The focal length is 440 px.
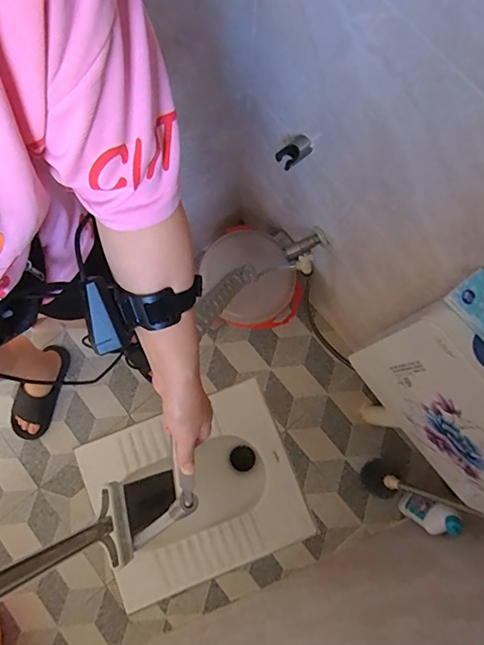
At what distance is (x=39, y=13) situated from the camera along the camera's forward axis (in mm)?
189

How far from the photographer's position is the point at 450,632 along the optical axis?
70.6 centimetres

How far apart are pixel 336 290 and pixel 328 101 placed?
488 millimetres

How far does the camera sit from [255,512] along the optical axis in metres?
1.110

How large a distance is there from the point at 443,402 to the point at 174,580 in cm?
80.9

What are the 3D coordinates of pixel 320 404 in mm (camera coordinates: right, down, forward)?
(199, 210, 1148)

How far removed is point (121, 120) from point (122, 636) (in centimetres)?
118.8

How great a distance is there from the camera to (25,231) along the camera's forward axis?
12.88 inches

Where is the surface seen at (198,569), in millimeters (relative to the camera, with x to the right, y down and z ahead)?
(-108, 598, 1088)

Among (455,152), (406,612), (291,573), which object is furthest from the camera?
(291,573)

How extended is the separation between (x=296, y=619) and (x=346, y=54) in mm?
985

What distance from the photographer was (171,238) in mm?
365

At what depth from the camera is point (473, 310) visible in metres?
0.512

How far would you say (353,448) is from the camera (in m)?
1.120

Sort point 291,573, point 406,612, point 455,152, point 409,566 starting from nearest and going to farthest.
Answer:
point 455,152, point 406,612, point 409,566, point 291,573

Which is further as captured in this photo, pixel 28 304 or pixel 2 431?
pixel 2 431

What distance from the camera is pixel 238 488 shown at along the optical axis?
125.6cm

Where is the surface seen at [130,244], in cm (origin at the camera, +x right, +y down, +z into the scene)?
(-9.3, -6.6, 36.3)

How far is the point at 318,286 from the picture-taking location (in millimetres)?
1070

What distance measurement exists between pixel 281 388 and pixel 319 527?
34.7 cm

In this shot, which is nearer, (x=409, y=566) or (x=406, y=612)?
(x=406, y=612)

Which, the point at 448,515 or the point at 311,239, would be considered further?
the point at 448,515

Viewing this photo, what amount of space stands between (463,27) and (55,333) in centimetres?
108.3
